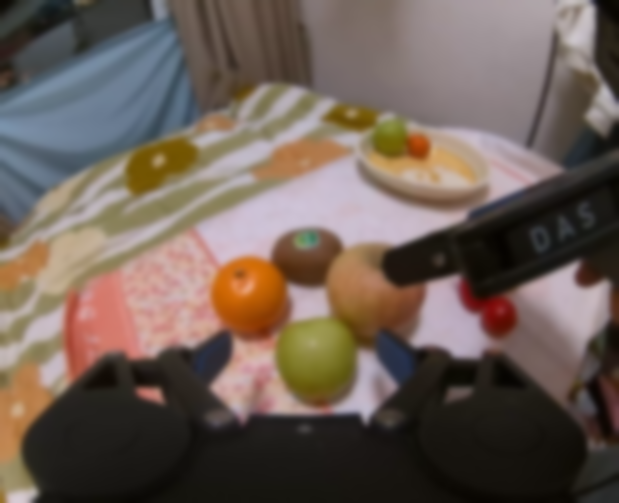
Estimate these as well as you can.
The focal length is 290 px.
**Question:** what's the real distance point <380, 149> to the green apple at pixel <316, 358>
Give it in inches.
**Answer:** 13.5 inches

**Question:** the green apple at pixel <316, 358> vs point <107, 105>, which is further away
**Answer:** Point <107, 105>

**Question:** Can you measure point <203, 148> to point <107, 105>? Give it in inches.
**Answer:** 29.6 inches

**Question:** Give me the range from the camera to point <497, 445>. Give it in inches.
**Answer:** 1.7 inches

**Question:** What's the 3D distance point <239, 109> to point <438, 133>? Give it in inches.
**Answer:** 38.8 inches

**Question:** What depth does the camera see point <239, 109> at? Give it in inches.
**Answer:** 43.5 inches

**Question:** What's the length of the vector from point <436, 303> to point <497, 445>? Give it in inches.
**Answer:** 8.1 inches

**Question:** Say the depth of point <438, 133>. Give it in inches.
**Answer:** 15.9 inches

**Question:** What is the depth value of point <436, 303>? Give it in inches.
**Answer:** 9.2 inches

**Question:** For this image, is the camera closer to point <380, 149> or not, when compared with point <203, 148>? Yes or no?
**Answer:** Yes

